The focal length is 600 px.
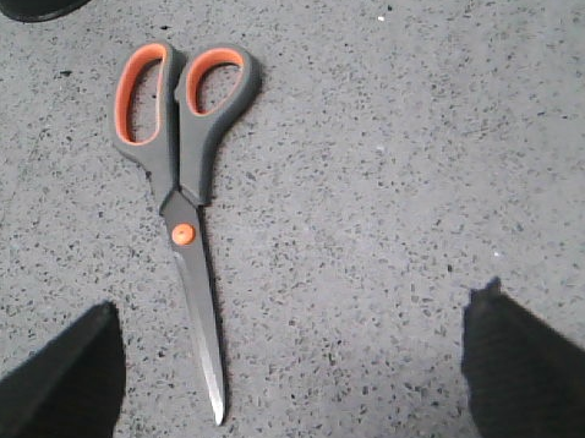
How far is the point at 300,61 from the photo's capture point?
1.024 ft

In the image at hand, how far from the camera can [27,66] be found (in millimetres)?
352

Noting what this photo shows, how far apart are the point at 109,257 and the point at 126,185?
0.126ft

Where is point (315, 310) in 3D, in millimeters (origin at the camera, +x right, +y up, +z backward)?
(9, -37, -246)

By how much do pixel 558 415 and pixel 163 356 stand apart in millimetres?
192

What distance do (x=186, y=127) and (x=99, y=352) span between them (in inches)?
7.98

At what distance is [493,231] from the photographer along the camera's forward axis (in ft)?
0.807

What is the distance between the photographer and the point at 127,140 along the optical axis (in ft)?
0.979

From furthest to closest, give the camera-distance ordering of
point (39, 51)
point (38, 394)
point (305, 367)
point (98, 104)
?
point (39, 51) > point (98, 104) > point (305, 367) > point (38, 394)

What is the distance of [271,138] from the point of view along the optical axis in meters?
0.292

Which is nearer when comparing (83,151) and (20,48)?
(83,151)

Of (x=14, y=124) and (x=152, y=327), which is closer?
(x=152, y=327)

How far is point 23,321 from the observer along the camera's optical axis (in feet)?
0.890

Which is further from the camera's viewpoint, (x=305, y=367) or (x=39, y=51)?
(x=39, y=51)

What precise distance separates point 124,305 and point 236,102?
4.31 inches

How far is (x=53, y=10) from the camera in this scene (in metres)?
0.368

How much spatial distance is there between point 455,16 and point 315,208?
0.130m

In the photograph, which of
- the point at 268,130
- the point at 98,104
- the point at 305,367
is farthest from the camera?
the point at 98,104

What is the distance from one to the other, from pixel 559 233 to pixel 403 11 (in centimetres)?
14.6

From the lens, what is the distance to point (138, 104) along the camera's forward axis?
0.320 m

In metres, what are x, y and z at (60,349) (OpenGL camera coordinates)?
(-0.036, -0.020, -0.095)

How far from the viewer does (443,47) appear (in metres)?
0.297

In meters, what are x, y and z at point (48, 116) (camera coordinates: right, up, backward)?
(-0.134, 0.056, -0.329)
